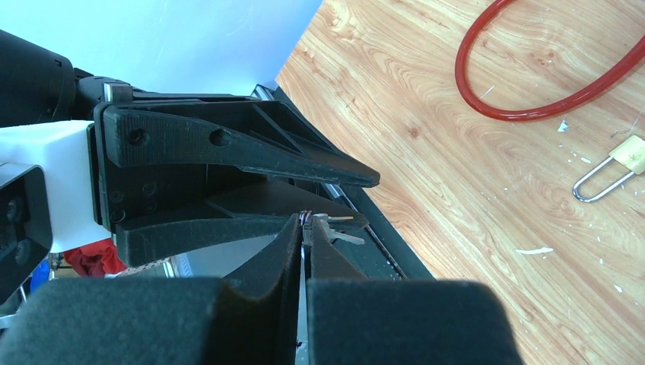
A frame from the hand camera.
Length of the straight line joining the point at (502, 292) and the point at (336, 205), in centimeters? 28.8 centimeters
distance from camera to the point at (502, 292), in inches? 14.4 inches
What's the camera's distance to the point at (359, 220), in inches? 7.0 inches
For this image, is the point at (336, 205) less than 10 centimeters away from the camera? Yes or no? No
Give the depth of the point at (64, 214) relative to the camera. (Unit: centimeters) 13.9 centimeters
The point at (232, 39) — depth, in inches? 25.2 inches
